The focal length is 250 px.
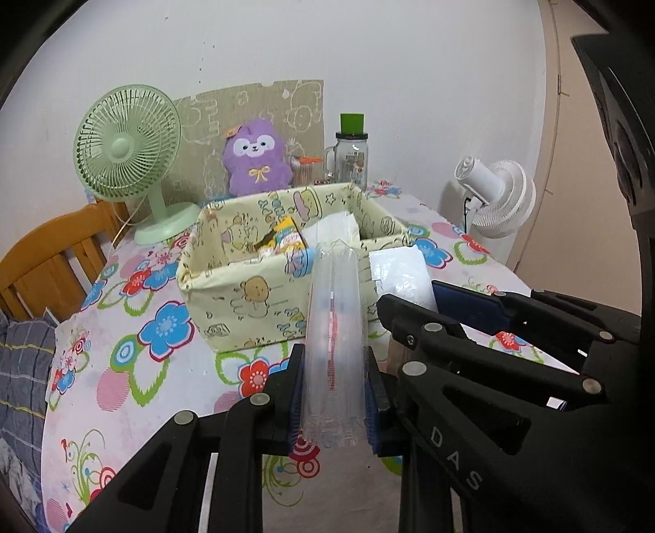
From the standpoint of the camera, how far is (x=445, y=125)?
2.101ft

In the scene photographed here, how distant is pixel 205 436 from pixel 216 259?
0.789 ft

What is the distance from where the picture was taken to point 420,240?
38.7 cm

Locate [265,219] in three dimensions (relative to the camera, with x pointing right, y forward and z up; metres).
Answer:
(-0.081, 0.302, 0.084)

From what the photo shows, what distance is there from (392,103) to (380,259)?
26.49 inches

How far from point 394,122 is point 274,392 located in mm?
760

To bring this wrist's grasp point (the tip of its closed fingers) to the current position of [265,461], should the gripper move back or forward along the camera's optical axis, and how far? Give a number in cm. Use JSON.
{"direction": "forward", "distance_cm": 2.3}

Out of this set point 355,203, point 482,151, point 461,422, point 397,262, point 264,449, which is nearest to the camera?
point 461,422

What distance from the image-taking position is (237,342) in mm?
217

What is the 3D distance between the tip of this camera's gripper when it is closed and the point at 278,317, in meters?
0.09

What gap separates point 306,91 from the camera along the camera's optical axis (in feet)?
1.60

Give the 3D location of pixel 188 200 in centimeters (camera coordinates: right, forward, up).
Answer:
(-36.9, 55.8, 22.7)

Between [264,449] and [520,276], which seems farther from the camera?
[520,276]

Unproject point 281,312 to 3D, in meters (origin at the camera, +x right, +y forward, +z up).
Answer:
(-0.040, 0.206, -0.021)

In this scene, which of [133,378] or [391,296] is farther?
[133,378]

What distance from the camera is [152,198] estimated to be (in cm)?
41.1

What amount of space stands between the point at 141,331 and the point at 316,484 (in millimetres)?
264

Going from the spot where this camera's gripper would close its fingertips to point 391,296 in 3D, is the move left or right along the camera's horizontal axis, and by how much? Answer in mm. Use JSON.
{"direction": "right", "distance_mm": 31}

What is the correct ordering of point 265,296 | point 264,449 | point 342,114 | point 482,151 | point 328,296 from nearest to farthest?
point 264,449, point 328,296, point 265,296, point 342,114, point 482,151

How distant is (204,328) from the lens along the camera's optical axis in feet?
0.64

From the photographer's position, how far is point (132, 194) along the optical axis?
327 millimetres

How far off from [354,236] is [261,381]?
16.0 cm

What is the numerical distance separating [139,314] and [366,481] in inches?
12.93

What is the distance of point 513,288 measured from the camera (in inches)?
11.61

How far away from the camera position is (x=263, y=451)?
6.5 centimetres

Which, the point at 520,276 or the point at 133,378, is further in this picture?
the point at 520,276

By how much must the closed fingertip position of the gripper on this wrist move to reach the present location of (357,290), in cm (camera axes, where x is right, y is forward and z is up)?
(1.4, -0.6, 3.3)
